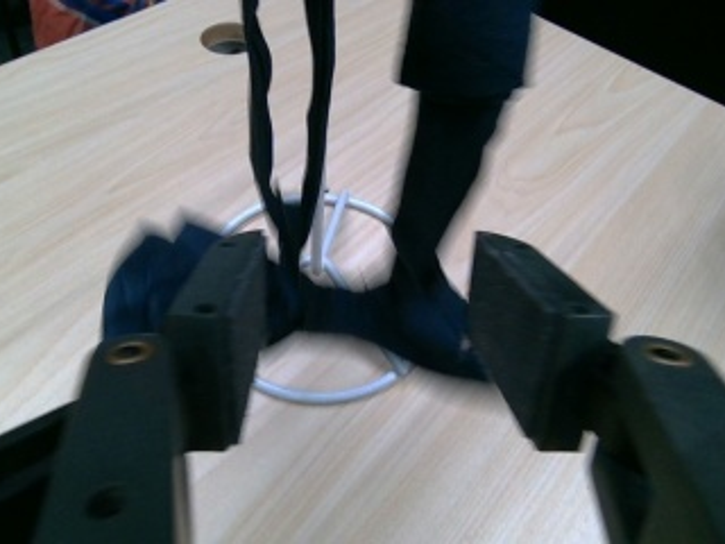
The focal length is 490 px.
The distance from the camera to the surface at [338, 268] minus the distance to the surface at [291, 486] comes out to 7 centimetres.
